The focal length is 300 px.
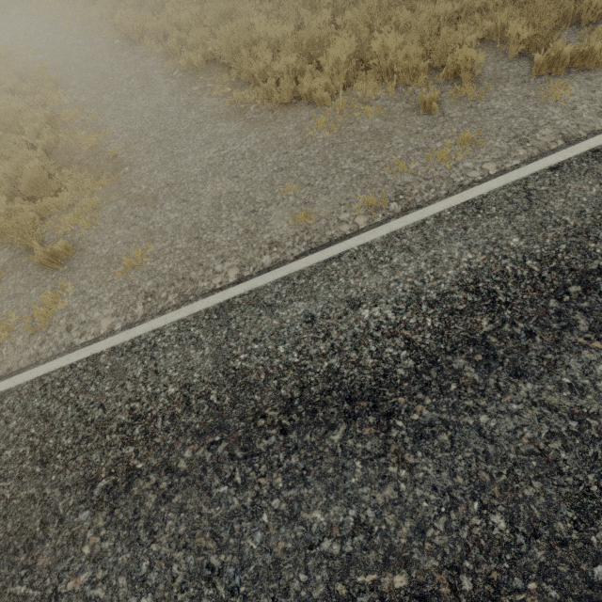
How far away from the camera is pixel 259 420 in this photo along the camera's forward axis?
3.07m

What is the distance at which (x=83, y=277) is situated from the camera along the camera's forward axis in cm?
496

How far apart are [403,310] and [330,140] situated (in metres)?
3.62

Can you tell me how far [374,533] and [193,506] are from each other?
1.64 metres

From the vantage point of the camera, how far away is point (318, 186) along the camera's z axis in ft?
15.9

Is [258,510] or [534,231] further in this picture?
[534,231]

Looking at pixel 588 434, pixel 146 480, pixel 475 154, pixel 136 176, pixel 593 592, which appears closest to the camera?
pixel 593 592

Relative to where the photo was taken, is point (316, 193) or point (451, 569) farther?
point (316, 193)

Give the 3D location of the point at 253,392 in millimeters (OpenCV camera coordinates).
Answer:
(-510, 985, 3232)

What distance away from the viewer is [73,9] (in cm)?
1310

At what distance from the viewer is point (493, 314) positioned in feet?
10.2

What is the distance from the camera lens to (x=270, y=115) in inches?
251

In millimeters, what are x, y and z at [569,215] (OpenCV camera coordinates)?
(3105, -984, 3480)

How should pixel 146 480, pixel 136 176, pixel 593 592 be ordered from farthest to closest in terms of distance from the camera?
pixel 136 176 > pixel 146 480 > pixel 593 592

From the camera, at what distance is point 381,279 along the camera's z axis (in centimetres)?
360

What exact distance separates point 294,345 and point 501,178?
11.6 ft

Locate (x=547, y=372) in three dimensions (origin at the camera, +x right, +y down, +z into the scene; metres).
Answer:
(2.24, 0.65, 2.73)

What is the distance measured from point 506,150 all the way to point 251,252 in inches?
158

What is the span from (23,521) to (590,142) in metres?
8.00

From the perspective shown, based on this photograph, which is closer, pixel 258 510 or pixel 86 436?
pixel 258 510

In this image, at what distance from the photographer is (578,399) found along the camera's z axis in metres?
2.59

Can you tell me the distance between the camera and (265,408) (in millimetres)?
3117

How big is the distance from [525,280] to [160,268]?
4.83 metres
